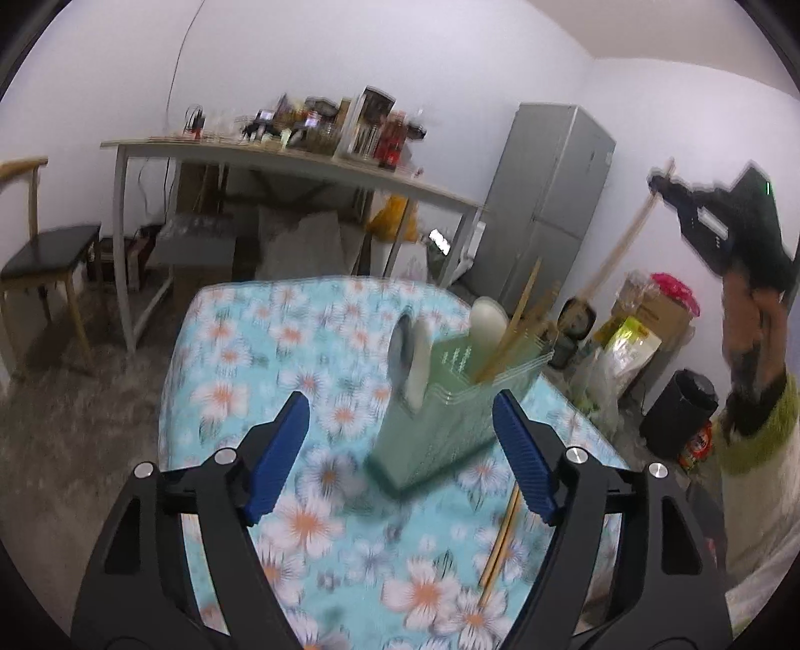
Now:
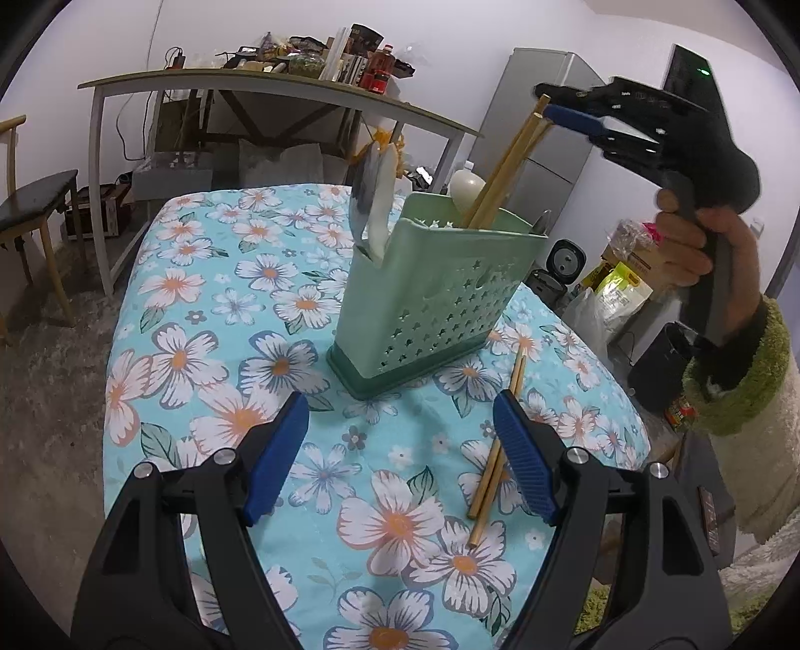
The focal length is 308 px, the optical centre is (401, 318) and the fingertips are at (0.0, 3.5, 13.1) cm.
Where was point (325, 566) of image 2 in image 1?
[374, 626]
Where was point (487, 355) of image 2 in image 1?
[498, 451]
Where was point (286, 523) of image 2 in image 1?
[344, 596]
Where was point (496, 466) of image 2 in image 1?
[502, 546]
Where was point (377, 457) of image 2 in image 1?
[409, 545]
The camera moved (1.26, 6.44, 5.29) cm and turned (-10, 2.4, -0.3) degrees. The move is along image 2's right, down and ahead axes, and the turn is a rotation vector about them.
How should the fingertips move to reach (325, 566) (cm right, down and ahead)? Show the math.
Same point in image 1: (374, 626)
Lens distortion: too large to triangulate
Estimated depth: about 12.2 cm
Right of the camera: about -4.1 cm
Down from the camera: about 13.4 cm
From the fingertips = (right, down, depth) - fingertips = (-4.1, 13.4, 12.2) - (0.0, 3.5, 13.1) = (-4.1, 9.9, -0.9) cm
Between the fingers? no
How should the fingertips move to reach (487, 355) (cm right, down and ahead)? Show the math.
Same point in image 1: (498, 451)
Lens distortion: too large to triangulate
Estimated depth: about 32.6 cm
Right of the camera: about 9.3 cm
Down from the camera: about 4.1 cm
From the fingertips = (right, down, depth) - fingertips = (9.3, 4.1, 32.6) - (0.0, 3.5, 13.1) = (9.3, 0.6, 19.5) cm
Between the fingers? no
